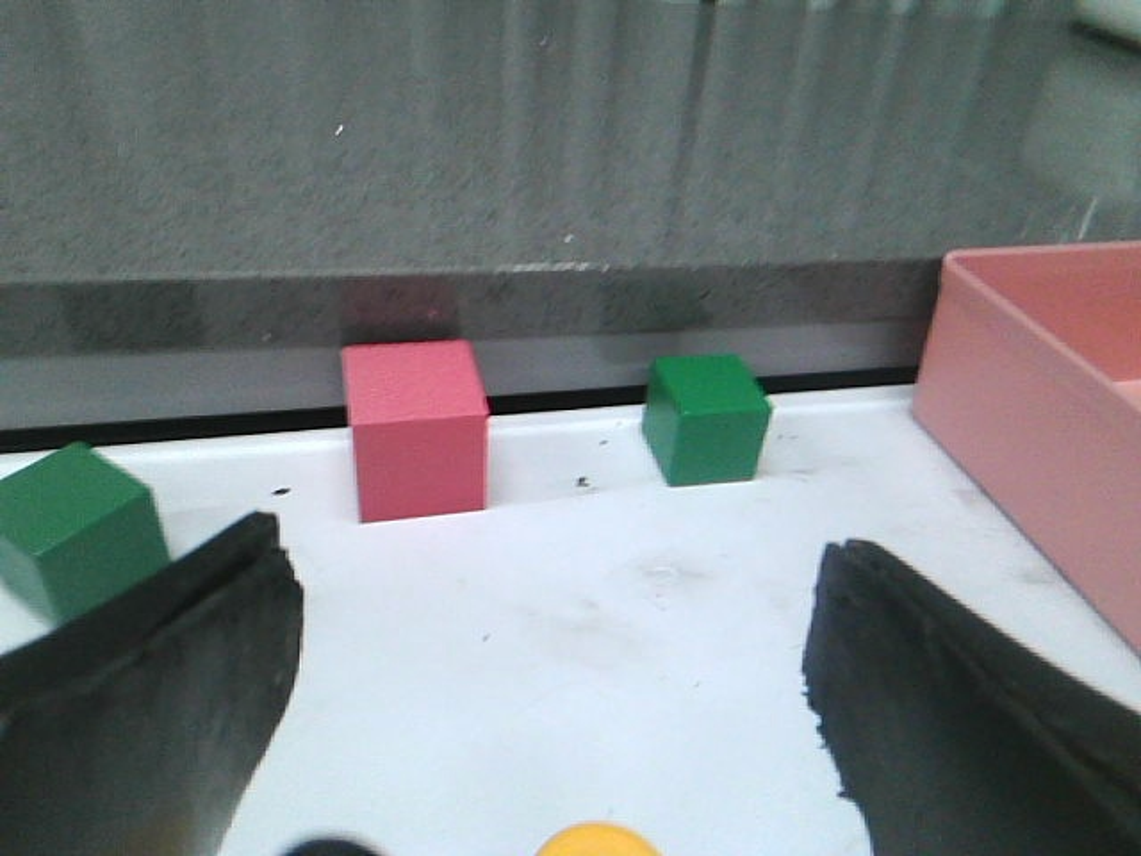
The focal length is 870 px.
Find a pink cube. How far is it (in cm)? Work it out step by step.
Pixel: (414, 393)
Edges: (410, 343), (429, 513)
Size in pixels = √((429 − 410)² + (513 − 343)²) = 171 px
Real size ≈ 8.2 cm
Depth = focal length × real size / size in pixels = 870 × 8.2 / 171 = 41.7 cm
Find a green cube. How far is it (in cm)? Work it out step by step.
Pixel: (706, 405)
Edges: (703, 355), (710, 482)
Size in pixels = √((710 − 703)² + (482 − 355)²) = 127 px
Real size ≈ 6.6 cm
Depth = focal length × real size / size in pixels = 870 × 6.6 / 127 = 45.2 cm
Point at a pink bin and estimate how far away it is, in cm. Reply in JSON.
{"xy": [1027, 391], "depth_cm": 42.4}
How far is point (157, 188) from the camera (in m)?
0.458
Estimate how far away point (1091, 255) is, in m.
0.493
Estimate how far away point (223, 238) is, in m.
0.421
